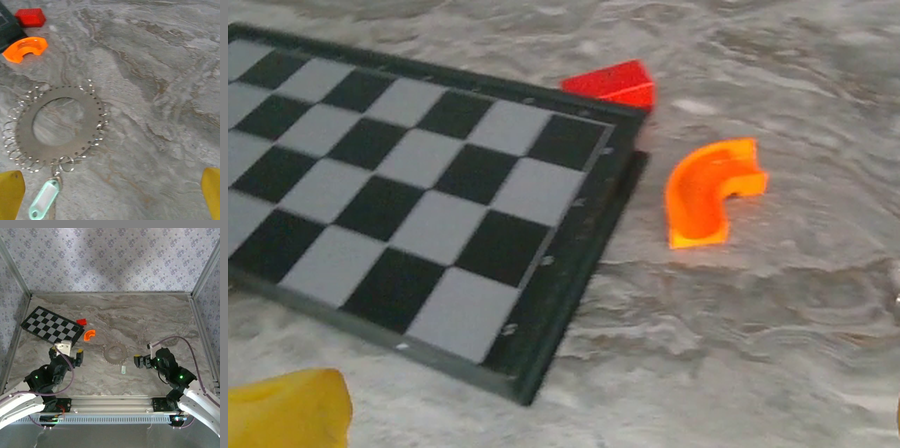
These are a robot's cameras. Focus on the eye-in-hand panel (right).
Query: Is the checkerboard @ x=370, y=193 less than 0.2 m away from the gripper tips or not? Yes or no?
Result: No.
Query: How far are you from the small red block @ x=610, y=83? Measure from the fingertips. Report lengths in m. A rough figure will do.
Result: 0.31 m.
